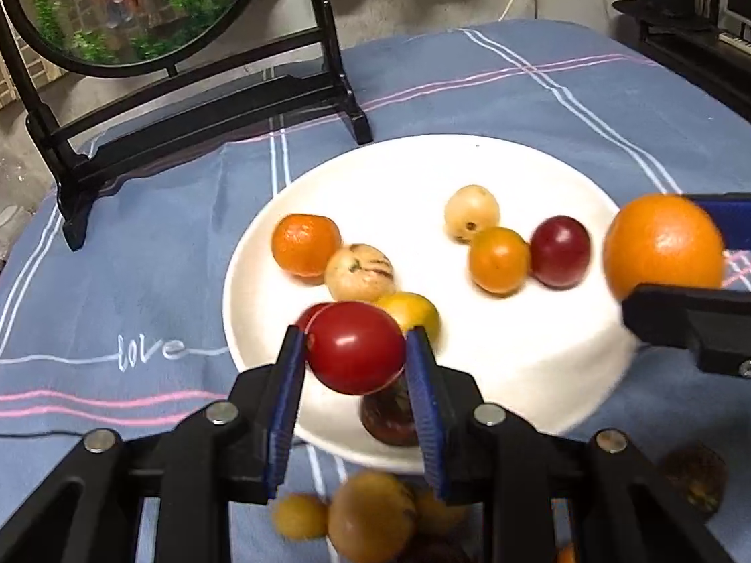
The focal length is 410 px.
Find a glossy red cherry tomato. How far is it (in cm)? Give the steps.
Location: (355, 345)
Opposite edges: (355, 301), (355, 395)
Apparent size = 395 - 301 = 94 px
Real size ≈ 2.8 cm
Distance = focal length · real size / apparent size = 410 · 2.8 / 94 = 12.2 cm
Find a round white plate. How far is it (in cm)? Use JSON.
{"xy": [541, 351], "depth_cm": 20.3}
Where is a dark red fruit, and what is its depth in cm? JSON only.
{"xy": [560, 245], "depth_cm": 21.1}
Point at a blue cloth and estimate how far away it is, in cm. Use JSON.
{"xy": [110, 333], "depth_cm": 27.0}
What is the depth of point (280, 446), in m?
0.075
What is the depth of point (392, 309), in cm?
20.0
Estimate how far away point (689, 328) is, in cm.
6.9
